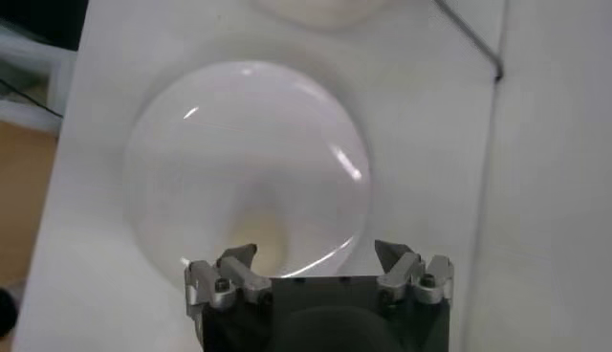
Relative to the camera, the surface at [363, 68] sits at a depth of 18.2in.
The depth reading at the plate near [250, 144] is 16.7in.
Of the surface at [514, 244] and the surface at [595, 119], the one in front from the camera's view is the surface at [595, 119].
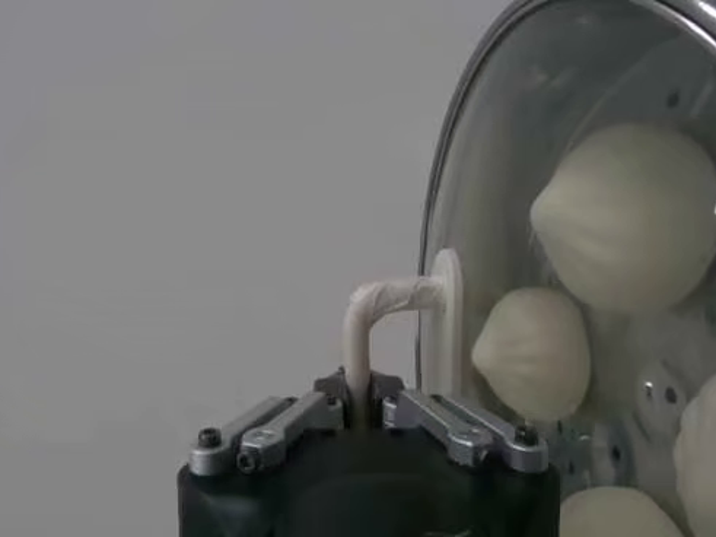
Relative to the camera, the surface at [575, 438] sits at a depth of 11.1in.
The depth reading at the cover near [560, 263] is 8.2in.
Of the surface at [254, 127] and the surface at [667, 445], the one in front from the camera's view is the surface at [667, 445].
